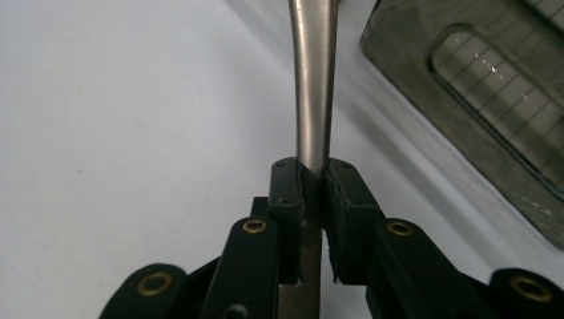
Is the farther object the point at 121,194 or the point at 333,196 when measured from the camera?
the point at 121,194

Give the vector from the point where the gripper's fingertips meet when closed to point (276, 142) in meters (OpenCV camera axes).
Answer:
(-0.012, -0.015, 0.041)

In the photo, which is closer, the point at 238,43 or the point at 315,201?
the point at 315,201

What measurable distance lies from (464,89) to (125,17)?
184 millimetres

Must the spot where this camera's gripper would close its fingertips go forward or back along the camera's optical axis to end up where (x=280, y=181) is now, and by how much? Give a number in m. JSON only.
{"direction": "back", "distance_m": 0.028}

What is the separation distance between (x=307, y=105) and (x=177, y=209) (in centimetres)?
9.9

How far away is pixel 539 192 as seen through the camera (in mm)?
122

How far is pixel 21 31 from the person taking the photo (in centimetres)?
17.4

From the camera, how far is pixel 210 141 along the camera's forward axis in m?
0.156

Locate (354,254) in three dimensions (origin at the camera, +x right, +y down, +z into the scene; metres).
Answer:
(0.019, 0.024, 0.074)

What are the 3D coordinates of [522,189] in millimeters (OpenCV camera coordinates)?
(108, 13, 129)

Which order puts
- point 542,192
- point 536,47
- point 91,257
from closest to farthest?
point 536,47
point 542,192
point 91,257

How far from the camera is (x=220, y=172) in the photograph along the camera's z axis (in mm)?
153

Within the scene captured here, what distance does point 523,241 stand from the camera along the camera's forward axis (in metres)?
0.142

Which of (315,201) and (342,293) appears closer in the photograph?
(315,201)

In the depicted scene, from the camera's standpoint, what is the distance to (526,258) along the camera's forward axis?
0.141m

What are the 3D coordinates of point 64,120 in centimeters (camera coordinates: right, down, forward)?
(-12.3, -2.2, 16.3)

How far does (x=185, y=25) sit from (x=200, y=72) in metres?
0.031

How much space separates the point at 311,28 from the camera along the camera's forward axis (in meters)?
0.079

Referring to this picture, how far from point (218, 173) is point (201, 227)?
2.9cm

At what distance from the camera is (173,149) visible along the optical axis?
15.6 cm

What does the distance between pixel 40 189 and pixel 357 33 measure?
0.640ft

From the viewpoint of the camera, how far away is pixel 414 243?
63mm

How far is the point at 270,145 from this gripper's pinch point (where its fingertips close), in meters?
0.046

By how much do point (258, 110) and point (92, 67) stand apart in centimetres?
10.2

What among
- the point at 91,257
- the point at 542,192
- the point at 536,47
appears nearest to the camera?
the point at 536,47

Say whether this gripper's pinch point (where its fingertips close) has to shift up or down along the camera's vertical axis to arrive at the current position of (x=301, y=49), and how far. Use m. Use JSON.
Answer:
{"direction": "up", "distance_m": 0.038}
